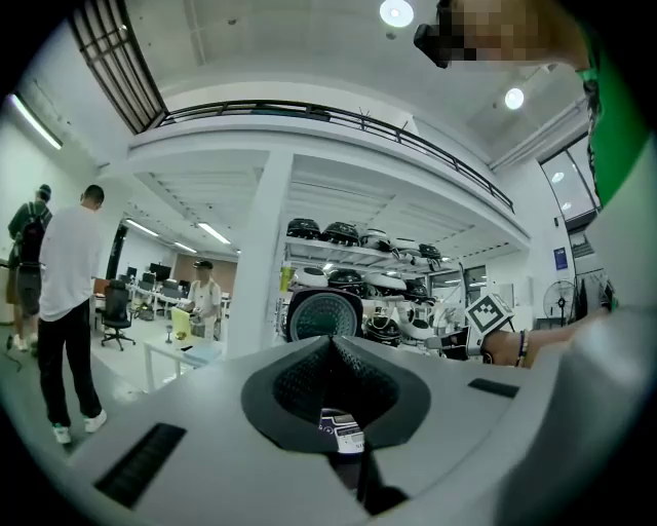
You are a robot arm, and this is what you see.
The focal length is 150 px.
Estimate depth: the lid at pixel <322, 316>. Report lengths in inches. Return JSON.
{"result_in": 20.5}
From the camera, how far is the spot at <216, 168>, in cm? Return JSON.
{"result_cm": 142.0}
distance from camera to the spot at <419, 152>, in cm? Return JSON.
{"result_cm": 145.5}
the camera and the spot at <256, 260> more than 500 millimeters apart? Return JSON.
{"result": true}
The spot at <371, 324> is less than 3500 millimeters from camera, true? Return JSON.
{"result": true}
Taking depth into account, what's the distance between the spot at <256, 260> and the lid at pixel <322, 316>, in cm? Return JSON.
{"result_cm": 69.1}
